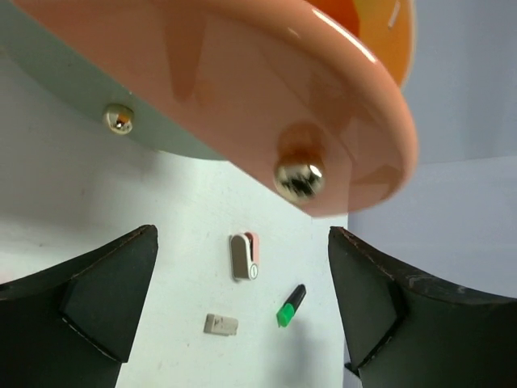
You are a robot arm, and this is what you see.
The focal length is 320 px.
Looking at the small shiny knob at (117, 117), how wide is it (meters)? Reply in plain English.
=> A gripper closing on the small shiny knob at (117, 117) needs an opening of about 0.020 metres.
